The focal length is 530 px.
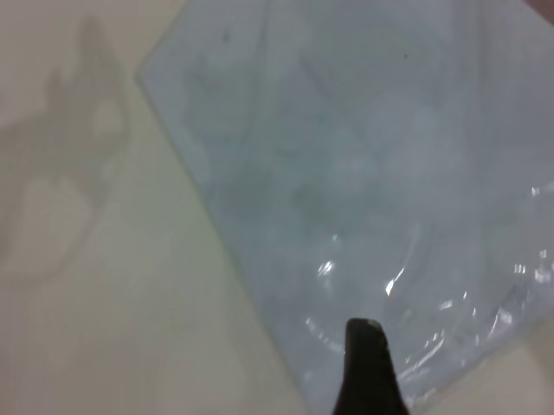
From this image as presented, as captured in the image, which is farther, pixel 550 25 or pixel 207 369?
pixel 207 369

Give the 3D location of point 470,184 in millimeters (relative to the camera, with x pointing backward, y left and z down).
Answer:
(-250, -93, -13)

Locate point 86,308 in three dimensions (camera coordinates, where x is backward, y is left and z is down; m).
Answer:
(-0.417, 0.146, 0.076)

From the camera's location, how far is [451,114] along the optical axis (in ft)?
0.85

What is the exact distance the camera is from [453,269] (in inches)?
9.84

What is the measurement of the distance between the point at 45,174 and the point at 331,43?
29.3 centimetres

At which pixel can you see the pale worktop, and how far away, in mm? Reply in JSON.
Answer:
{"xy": [103, 329], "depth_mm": 402}

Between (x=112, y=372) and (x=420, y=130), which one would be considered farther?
(x=112, y=372)

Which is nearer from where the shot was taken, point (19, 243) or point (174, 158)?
point (174, 158)

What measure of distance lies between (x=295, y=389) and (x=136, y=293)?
149mm

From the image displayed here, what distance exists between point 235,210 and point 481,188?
15.0 cm

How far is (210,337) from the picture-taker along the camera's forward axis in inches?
13.20

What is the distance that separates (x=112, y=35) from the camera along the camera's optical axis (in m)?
0.43

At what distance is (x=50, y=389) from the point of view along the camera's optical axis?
0.44 m

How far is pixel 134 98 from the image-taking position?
406mm

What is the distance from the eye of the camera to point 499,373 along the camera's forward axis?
9.21 inches

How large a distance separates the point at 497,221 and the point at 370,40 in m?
0.12

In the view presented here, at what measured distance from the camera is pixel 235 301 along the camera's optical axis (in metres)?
0.33
